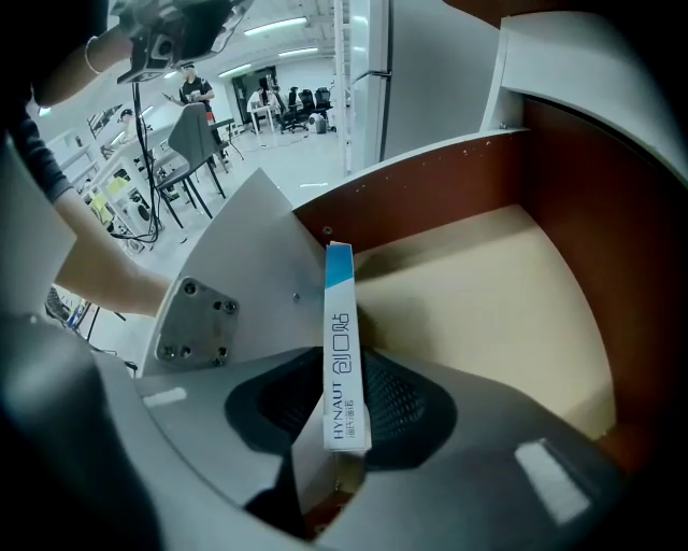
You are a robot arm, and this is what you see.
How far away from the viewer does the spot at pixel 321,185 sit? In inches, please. 51.1
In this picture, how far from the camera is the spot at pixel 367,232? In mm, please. 189
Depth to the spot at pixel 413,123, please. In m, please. 0.361
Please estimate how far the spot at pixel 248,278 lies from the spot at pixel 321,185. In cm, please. 140.4
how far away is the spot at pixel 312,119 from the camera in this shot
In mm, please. 2747
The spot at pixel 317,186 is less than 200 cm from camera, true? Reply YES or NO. YES
